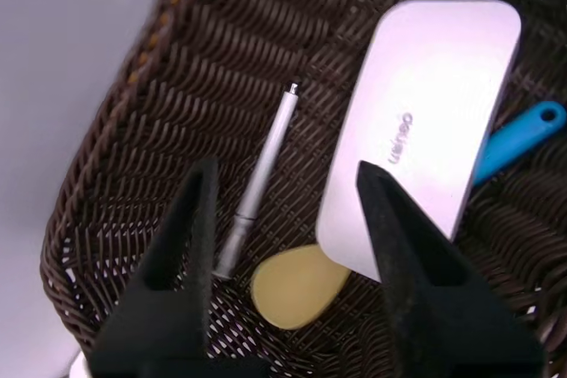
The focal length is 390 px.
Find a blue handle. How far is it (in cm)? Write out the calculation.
Position in the image: (521, 137)
Opposite edges: (505, 126), (524, 153)
Apparent size = sqrt((524 - 505)^2 + (153 - 126)^2) = 33 px
Actual size: about 1.5 cm
Depth = focal length * actual size / apparent size = 390 * 1.5 / 33 = 17.7 cm
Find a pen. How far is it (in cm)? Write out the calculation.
Position in the image: (260, 177)
Opposite edges: (220, 278), (296, 84)
Apparent size = sqrt((296 - 220)^2 + (278 - 84)^2) = 208 px
Actual size: about 13.9 cm
Depth = focal length * actual size / apparent size = 390 * 13.9 / 208 = 26.1 cm
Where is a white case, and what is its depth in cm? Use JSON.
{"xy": [422, 123], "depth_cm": 16.5}
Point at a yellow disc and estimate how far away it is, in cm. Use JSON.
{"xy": [296, 285], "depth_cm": 21.8}
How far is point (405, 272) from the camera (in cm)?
9.5
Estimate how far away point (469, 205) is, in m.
0.196
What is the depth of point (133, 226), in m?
0.248
